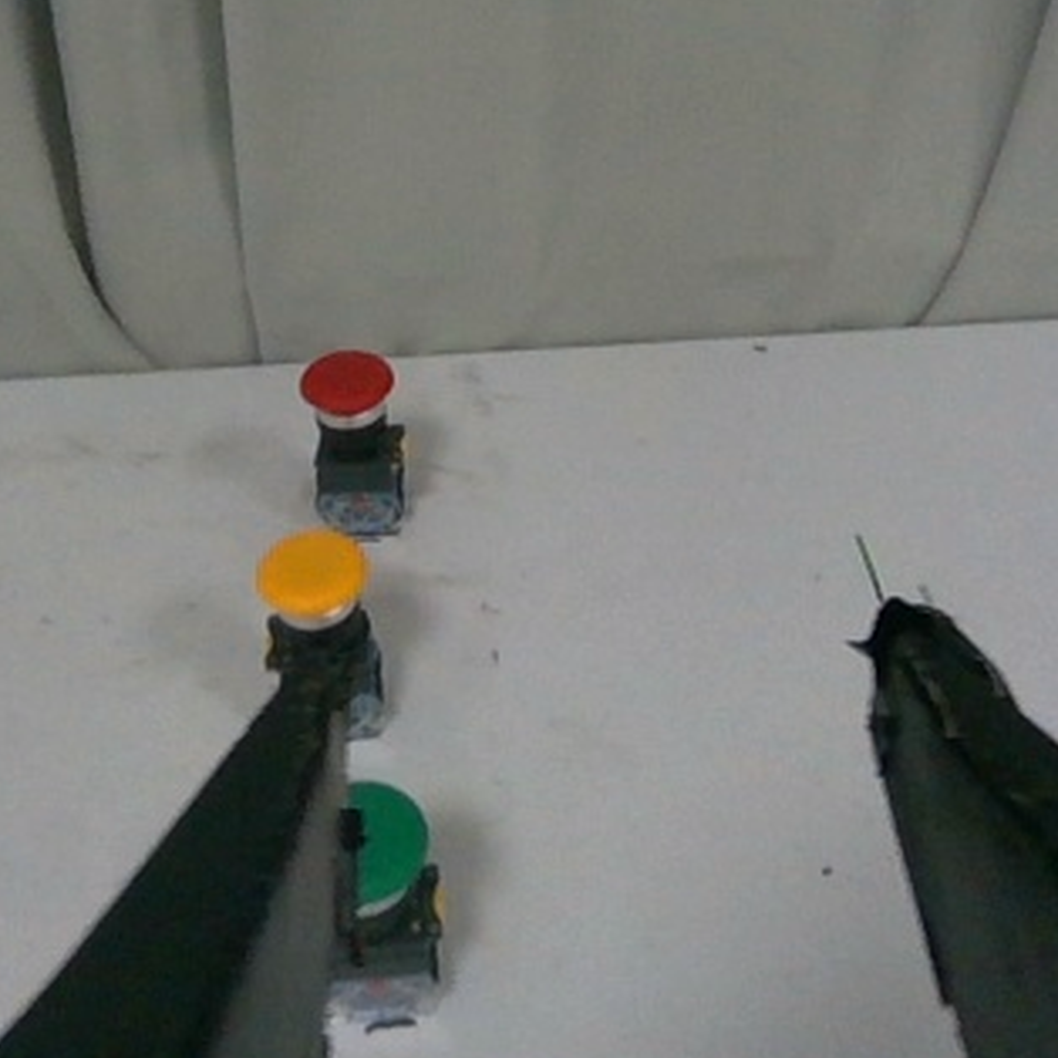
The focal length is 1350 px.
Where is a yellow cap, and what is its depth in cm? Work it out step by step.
Pixel: (315, 571)
Endpoints: (257, 576), (365, 576)
Apparent size = 365 - 257 = 108 px
Real size ≈ 3.7 cm
Depth = focal length * real size / apparent size = 1350 * 3.7 / 108 = 46.2 cm
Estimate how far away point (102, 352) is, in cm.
66.5
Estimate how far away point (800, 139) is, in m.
0.585
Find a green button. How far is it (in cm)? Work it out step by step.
Pixel: (395, 837)
Endpoints: (385, 787), (395, 901)
Apparent size = sqrt((395 - 385)^2 + (901 - 787)^2) = 114 px
Real size ≈ 3.2 cm
Depth = focal length * real size / apparent size = 1350 * 3.2 / 114 = 37.9 cm
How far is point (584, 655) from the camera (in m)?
0.517
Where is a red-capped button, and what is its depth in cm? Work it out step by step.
Pixel: (352, 382)
Endpoints: (301, 384), (392, 384)
Apparent size = 392 - 301 = 91 px
Real size ≈ 3.7 cm
Depth = focal length * real size / apparent size = 1350 * 3.7 / 91 = 54.9 cm
